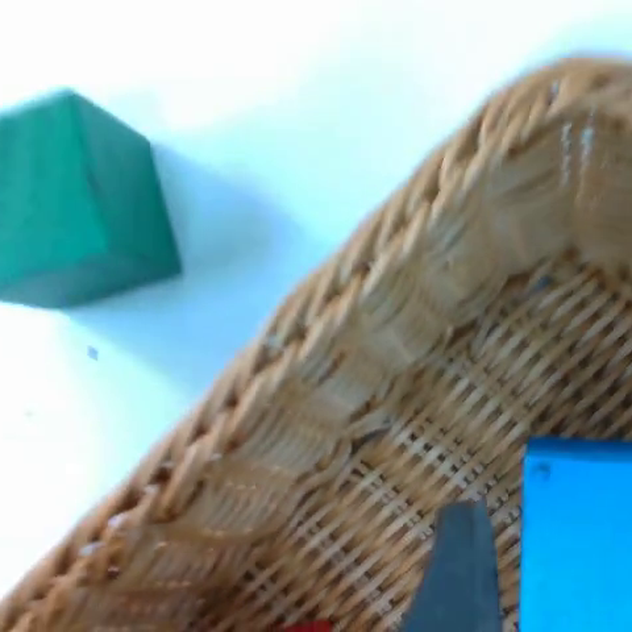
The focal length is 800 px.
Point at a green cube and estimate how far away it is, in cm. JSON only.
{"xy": [77, 229], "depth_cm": 23.0}
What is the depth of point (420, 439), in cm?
25.3
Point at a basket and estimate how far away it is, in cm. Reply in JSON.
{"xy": [597, 266], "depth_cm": 24.5}
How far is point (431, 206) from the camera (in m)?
0.199
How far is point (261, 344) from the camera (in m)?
0.206
